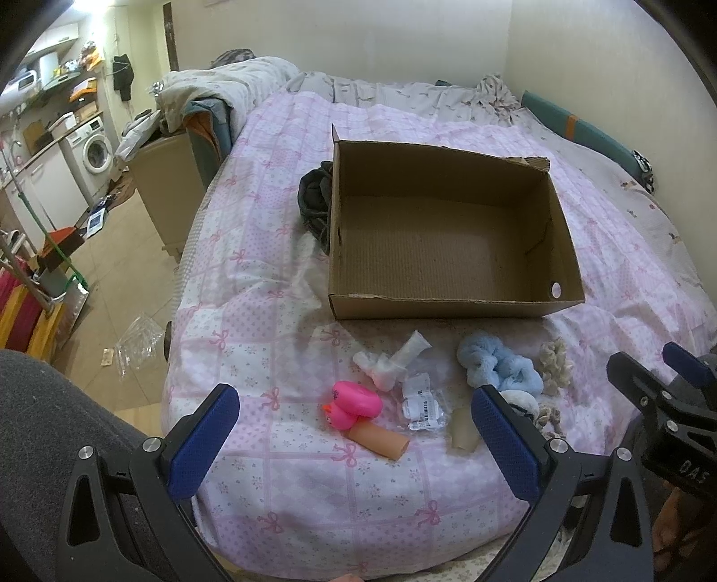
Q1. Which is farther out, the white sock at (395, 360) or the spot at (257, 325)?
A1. The spot at (257, 325).

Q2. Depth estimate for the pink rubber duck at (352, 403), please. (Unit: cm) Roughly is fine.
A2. Roughly 22 centimetres.

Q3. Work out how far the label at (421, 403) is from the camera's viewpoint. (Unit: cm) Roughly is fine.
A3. Roughly 24 centimetres.

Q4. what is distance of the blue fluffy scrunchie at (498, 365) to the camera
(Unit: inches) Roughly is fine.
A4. Roughly 10 inches.

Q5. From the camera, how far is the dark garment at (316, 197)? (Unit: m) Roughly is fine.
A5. Roughly 0.38 metres.

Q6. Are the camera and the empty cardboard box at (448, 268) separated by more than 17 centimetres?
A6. Yes.

